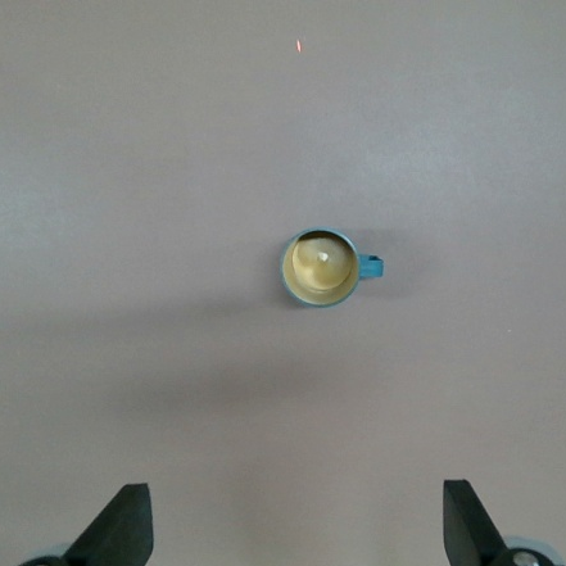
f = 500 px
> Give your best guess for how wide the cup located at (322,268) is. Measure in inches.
3.7 in
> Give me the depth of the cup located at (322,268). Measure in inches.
23.3 in
